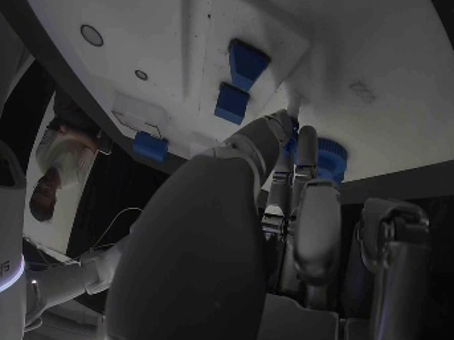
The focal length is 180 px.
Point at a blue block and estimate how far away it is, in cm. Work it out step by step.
Location: (248, 64)
Endpoints: (234, 84), (252, 48)
Size in the image = √((252 − 234)² + (84 − 48)²) = 40 px
Physical size ≈ 1.8 cm
Distance from the camera = focal length × physical size ÷ size in the image = 180 × 1.8 ÷ 40 = 8.1 cm
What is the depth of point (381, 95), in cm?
8.5
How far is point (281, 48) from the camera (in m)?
0.08
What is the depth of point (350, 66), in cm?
8.0
